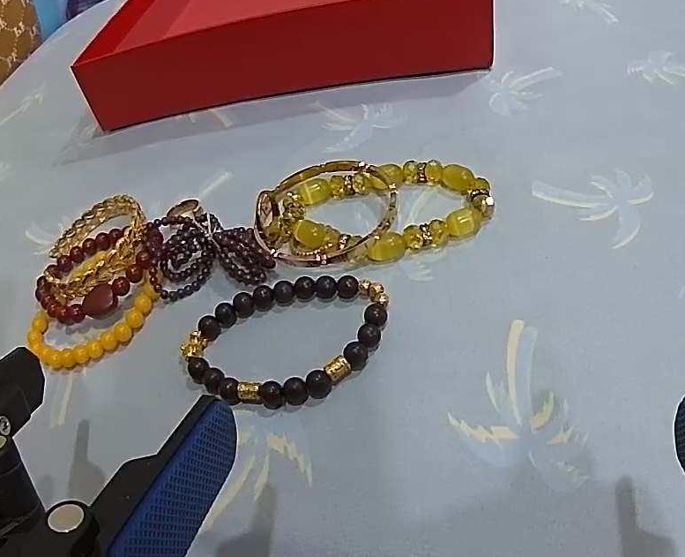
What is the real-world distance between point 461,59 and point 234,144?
0.125 m

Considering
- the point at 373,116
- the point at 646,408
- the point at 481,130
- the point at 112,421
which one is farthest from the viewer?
the point at 373,116

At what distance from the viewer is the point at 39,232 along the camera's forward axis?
26.9 cm

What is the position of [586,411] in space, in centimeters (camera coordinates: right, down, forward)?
(7.3, 4.2, 15.2)

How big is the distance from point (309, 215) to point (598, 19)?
0.228 metres

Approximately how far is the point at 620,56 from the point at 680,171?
10.1cm

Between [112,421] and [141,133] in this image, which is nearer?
[112,421]

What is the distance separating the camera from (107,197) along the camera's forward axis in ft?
0.891

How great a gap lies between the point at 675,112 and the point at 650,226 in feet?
0.276

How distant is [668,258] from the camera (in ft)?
0.583

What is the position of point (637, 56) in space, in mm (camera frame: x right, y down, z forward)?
(164, -128, 260)

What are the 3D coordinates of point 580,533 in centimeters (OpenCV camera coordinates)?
(6.3, 7.3, 13.1)

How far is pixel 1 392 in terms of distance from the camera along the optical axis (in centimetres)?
12.6

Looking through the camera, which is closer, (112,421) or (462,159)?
(112,421)

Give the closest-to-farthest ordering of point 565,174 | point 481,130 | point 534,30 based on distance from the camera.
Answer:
point 565,174 → point 481,130 → point 534,30

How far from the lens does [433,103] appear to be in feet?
0.858

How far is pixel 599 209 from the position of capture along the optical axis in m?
0.199

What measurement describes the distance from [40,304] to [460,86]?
237mm

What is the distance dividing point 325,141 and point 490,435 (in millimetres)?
161

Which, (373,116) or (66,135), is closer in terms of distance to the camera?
(373,116)

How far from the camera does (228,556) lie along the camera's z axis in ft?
0.493

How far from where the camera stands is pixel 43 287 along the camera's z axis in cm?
22.6

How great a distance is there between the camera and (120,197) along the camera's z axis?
256mm
